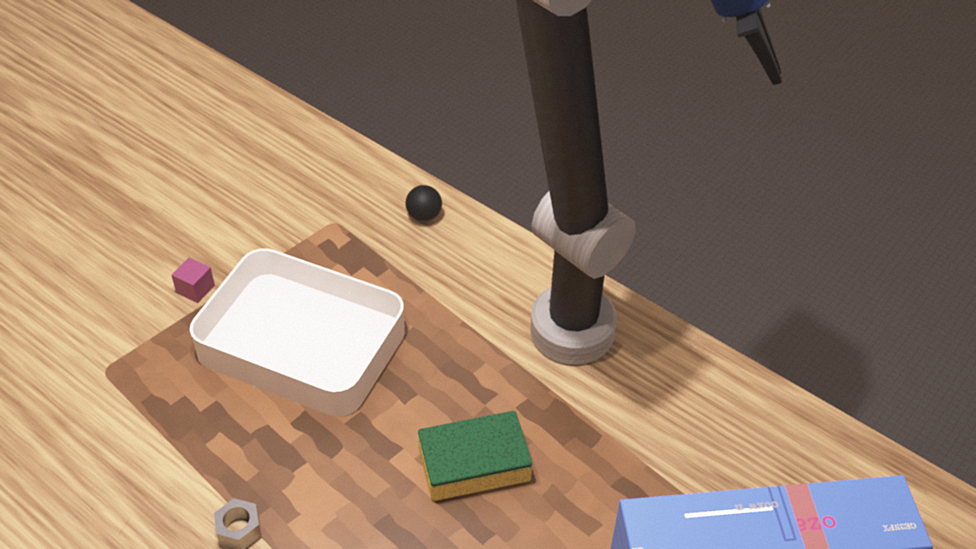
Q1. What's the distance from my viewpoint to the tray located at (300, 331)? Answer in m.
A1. about 1.22 meters

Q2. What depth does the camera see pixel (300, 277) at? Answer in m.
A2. about 1.26 meters

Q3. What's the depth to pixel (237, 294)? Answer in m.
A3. about 1.25 meters

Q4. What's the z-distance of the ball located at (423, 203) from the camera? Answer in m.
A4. about 1.31 meters

